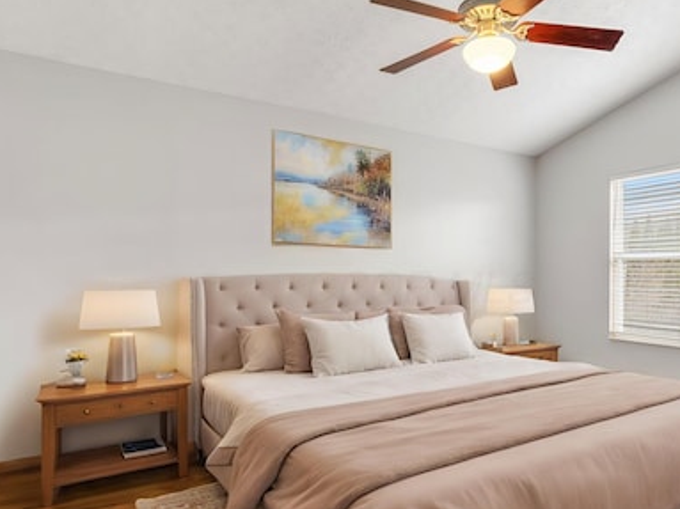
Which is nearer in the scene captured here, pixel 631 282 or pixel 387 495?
pixel 387 495

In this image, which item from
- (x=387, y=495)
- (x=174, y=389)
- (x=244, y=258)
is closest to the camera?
(x=387, y=495)

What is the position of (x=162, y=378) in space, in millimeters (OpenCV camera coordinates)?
(-1053, 768, 3337)

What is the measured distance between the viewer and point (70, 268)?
342 cm

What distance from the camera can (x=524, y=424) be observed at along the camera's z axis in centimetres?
195

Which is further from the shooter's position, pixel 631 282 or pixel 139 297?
pixel 631 282

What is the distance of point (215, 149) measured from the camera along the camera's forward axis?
150 inches

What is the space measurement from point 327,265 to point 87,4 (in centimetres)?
215

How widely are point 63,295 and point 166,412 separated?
3.06 ft

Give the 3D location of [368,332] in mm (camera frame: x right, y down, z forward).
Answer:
(199, 510, 3347)

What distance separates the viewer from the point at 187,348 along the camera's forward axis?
3.47 meters

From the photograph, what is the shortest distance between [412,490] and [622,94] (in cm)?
411

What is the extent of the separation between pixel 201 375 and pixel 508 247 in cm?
319

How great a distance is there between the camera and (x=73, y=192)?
3455 mm

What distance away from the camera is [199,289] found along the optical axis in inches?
137

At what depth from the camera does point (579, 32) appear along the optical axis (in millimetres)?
2220

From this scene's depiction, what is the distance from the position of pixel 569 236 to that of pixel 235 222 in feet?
10.4

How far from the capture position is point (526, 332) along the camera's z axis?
515cm

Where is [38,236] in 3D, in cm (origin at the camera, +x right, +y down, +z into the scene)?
(-172, -9, 336)

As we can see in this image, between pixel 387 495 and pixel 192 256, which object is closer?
pixel 387 495

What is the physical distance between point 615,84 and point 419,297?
2381 mm

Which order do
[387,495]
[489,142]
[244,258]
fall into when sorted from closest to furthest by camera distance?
[387,495] < [244,258] < [489,142]

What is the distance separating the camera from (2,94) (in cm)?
335
